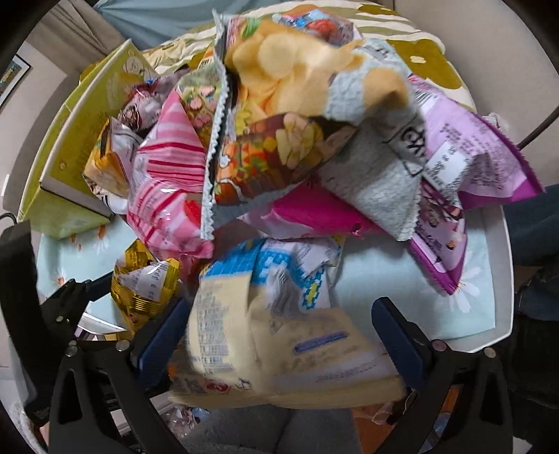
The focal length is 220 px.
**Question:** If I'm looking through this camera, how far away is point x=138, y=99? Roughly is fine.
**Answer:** Approx. 0.16 meters

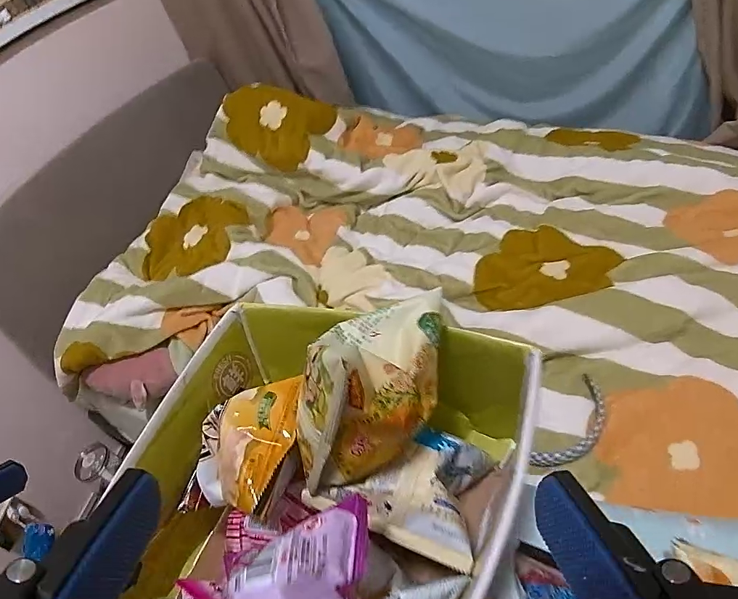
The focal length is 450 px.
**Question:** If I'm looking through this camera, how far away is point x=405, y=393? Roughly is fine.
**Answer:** Approx. 0.25 meters

